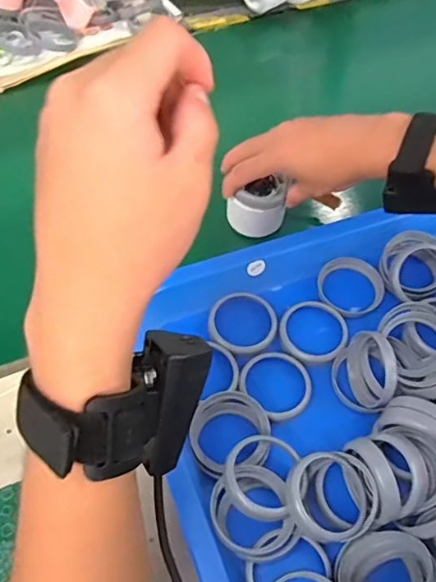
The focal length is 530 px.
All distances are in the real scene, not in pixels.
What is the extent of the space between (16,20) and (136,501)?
0.66 m

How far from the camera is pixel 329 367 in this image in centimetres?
42.7

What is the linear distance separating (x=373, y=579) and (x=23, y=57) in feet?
2.18

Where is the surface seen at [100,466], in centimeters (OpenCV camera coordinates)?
(-4.7, 7.1, 21.1)

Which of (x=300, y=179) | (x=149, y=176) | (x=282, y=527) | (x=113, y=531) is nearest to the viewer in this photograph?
(x=149, y=176)

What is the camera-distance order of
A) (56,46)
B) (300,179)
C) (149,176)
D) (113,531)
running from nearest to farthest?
(149,176) < (113,531) < (300,179) < (56,46)

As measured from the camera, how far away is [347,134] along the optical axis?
1.406ft

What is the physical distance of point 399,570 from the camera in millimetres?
347

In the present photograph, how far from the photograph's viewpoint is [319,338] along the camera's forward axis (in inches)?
17.73

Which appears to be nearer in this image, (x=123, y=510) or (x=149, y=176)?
(x=149, y=176)

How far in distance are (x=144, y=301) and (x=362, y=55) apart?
833 millimetres

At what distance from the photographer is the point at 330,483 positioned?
14.79 inches

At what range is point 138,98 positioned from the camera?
19.3 cm

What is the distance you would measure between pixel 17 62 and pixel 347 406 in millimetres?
557

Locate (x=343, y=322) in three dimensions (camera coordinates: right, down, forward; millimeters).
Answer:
(109, 28, 450)

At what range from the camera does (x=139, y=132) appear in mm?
194

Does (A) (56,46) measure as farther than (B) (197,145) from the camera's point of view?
Yes

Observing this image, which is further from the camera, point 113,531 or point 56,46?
point 56,46

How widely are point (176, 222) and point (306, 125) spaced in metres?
0.28

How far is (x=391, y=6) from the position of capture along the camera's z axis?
2.795ft

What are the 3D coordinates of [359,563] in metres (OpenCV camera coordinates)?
(0.095, 0.183, 0.340)

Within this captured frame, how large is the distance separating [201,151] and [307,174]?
9.92 inches

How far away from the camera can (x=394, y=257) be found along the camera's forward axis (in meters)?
0.49
